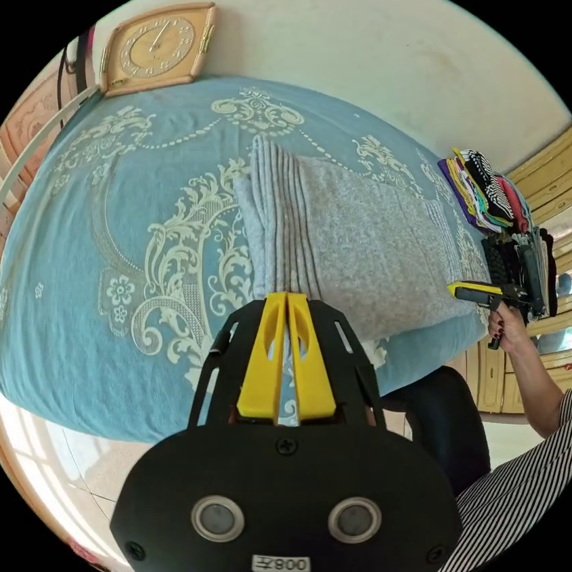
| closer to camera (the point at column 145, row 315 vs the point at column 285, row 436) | The point at column 285, row 436 |
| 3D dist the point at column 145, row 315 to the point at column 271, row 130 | 45.2 cm |
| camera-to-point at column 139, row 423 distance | 14.5 cm |
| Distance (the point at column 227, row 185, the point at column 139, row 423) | 36.0 cm |
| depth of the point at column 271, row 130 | 36.2 cm |
